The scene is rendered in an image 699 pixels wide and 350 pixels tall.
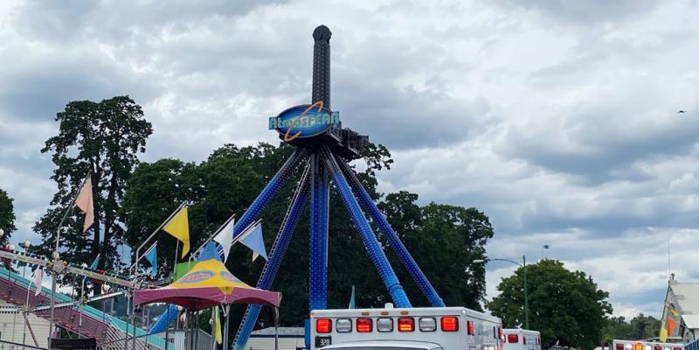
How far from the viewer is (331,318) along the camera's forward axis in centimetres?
1462

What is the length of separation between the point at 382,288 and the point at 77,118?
2986cm

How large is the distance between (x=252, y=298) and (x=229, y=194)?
38.9 metres

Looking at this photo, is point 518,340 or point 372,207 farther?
point 372,207

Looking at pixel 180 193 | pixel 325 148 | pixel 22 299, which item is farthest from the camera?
pixel 180 193

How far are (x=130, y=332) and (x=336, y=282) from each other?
67.2 feet

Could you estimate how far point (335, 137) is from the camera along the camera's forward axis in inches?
1997

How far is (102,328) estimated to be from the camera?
3950 centimetres

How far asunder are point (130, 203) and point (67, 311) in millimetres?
19948

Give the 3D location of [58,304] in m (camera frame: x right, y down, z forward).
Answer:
(-14.55, 6.50, 37.75)

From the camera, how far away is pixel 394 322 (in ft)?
46.5

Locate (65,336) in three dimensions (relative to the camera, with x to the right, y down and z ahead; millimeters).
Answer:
(-18613, 10583, 49469)

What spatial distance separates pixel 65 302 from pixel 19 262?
5641 millimetres

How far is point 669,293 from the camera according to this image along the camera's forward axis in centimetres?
7925

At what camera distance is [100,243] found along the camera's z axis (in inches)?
2504

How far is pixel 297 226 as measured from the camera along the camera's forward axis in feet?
199

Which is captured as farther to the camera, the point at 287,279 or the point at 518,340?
the point at 287,279

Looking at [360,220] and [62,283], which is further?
[62,283]

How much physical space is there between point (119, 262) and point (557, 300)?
38706 mm

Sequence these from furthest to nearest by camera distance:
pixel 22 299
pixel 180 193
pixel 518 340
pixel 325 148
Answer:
pixel 180 193
pixel 325 148
pixel 22 299
pixel 518 340

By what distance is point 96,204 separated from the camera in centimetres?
6334

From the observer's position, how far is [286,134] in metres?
50.6

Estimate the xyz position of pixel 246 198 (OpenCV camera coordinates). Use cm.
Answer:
(-832, 188, 6109)
